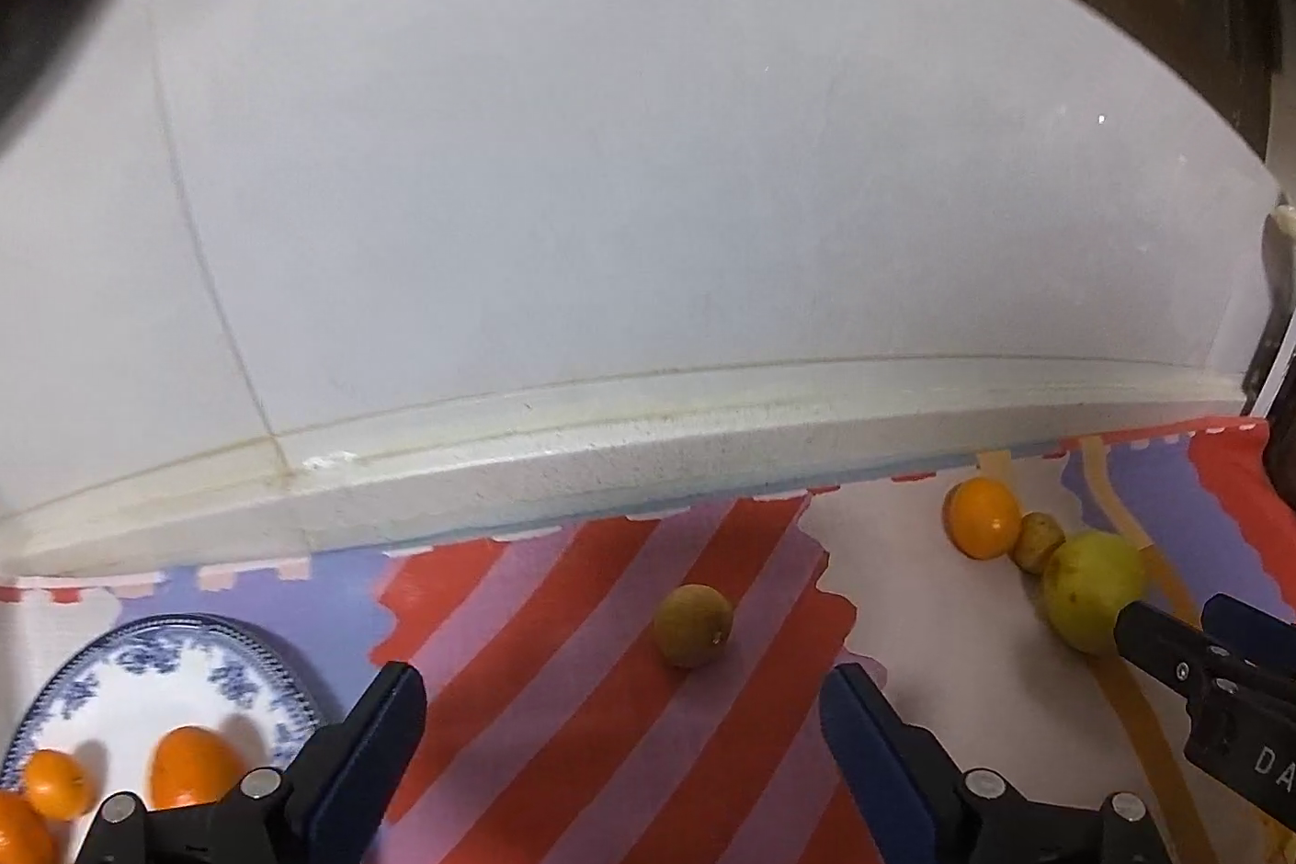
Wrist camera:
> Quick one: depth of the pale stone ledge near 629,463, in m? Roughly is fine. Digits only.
0.21
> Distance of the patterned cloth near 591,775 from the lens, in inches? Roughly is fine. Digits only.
6
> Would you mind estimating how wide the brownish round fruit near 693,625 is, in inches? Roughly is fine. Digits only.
1
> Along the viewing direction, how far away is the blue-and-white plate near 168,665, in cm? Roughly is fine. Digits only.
18
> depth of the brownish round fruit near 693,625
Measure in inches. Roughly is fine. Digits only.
7
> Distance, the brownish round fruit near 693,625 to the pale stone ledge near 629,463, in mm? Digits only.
69
